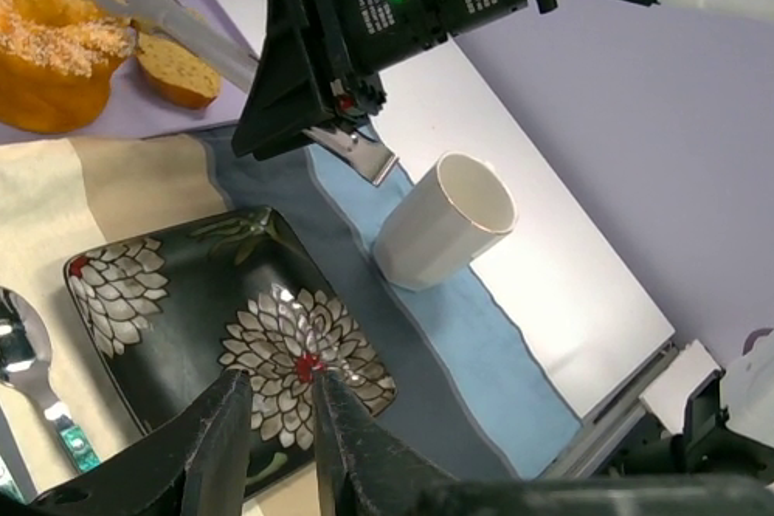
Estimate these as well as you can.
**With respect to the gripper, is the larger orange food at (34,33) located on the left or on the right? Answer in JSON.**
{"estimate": "left"}

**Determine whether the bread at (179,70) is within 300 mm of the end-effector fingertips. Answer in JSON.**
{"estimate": false}

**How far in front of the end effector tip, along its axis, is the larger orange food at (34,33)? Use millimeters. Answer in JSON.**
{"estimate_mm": 313}

